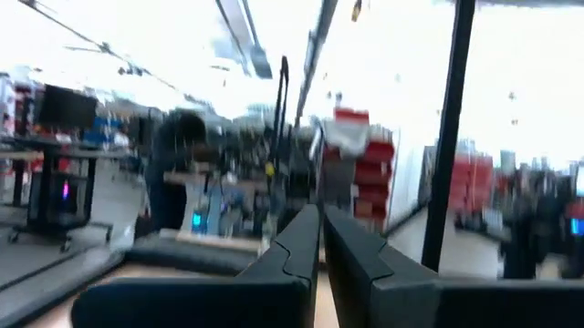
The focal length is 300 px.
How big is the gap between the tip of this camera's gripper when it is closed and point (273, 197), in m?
0.50

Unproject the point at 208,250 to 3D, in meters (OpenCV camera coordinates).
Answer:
(-0.206, 0.202, 0.710)

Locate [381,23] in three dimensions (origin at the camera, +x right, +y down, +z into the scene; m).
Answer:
(1.037, -1.689, 3.472)

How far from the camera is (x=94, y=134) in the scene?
3437 millimetres

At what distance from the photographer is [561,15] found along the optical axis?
2.98 metres

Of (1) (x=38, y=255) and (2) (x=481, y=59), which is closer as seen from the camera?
(1) (x=38, y=255)

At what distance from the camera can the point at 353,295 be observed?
7.1cm

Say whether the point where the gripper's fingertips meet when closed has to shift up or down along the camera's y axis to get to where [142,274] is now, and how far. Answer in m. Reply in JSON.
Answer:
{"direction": "down", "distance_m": 0.205}

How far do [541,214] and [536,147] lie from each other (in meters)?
3.07

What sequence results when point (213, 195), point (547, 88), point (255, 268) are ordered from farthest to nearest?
point (547, 88), point (213, 195), point (255, 268)

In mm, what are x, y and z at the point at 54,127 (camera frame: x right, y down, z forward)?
(-2319, -378, 2830)

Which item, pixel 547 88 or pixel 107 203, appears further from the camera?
pixel 107 203

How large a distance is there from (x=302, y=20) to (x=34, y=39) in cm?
314.6

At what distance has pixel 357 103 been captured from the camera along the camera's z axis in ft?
11.95

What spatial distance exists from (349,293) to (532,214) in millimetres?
923

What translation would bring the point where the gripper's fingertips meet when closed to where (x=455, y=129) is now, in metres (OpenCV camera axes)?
(0.380, -0.107, 0.600)

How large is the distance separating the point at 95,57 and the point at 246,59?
1.93 m

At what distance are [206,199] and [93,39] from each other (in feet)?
9.31

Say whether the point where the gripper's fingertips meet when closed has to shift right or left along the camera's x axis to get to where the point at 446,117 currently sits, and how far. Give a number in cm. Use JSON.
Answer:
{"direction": "right", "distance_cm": 35.7}

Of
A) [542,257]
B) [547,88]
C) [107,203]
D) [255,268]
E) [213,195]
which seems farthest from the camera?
[107,203]

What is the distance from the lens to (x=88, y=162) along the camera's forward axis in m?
3.20

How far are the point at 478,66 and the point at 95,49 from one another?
455.8cm

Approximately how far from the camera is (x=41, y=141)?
9.255ft

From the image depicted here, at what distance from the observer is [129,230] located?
10.622ft

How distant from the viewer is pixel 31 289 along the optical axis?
2006 millimetres

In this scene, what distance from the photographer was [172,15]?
12.053 feet

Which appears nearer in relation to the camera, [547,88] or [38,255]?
[38,255]
